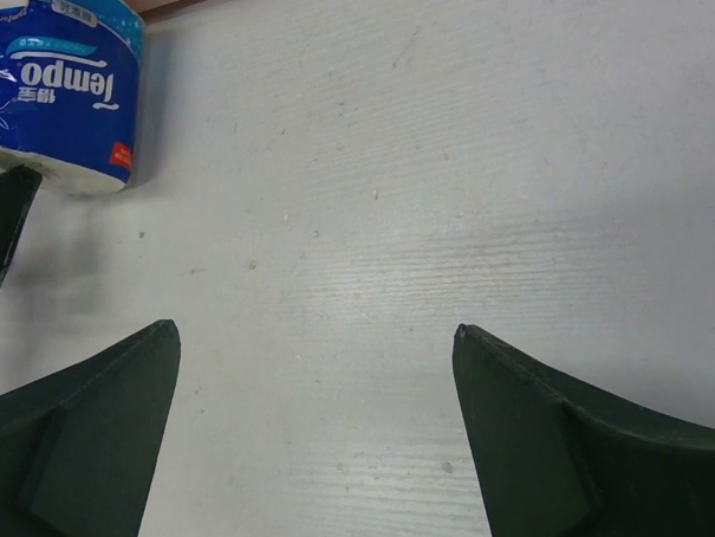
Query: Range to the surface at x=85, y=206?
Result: 35.7 cm
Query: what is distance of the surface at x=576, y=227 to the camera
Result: 21.9 cm
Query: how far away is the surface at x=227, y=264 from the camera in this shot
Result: 29.6 cm
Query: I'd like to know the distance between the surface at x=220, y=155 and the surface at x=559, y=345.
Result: 21.5 cm
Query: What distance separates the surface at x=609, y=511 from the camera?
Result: 7.1 cm
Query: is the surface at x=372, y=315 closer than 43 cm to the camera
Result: yes
